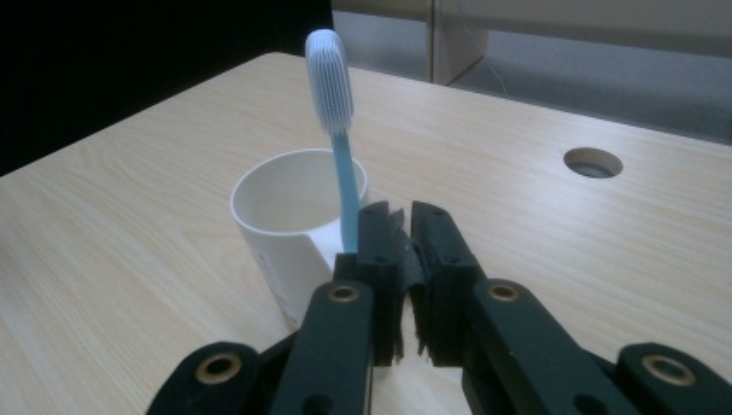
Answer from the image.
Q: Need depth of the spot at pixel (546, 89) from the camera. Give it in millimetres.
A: Looks like 1848 mm.
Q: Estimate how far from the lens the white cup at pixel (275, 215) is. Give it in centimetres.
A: Close to 22.0 cm.
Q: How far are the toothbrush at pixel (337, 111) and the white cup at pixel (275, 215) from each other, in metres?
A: About 0.105 m, straight-line.
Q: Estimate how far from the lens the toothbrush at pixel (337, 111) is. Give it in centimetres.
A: I'd estimate 13.3 cm.
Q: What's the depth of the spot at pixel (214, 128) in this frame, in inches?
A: 18.5 in from the camera.
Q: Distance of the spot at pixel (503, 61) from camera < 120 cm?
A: No
